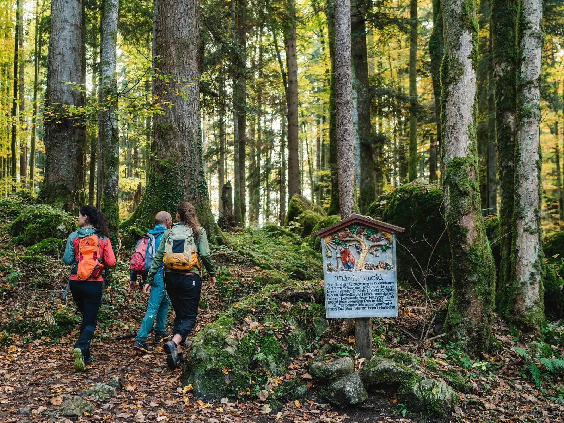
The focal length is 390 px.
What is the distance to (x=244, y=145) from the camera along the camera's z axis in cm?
1820

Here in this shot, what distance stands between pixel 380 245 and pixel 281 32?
18411mm

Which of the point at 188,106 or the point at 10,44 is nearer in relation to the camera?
the point at 188,106

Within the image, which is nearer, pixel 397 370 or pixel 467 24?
pixel 397 370

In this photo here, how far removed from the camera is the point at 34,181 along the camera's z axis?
20.9 meters

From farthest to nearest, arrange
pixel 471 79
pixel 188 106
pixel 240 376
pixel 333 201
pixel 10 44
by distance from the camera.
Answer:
pixel 10 44, pixel 333 201, pixel 188 106, pixel 471 79, pixel 240 376

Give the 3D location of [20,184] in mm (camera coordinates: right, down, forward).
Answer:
(-13744, -1433, 19670)

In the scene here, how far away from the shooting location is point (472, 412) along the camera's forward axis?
4844mm

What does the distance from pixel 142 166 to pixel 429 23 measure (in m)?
21.4

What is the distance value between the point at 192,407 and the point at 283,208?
64.3 feet

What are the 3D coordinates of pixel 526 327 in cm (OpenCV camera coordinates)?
(425, 202, 703)

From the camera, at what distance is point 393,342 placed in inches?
256

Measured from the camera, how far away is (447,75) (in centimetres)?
659

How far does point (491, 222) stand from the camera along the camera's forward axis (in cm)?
957

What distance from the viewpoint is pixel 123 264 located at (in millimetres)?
8798

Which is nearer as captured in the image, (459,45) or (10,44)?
(459,45)

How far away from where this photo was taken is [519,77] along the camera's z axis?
7.63m

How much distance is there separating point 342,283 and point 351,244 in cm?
55

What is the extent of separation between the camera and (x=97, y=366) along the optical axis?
17.1 ft

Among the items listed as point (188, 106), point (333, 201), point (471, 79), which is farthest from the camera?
point (333, 201)

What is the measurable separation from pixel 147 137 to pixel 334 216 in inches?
501

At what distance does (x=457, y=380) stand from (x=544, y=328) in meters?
2.85

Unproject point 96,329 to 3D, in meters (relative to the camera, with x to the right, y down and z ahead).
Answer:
(-3.21, 2.04, 6.56)
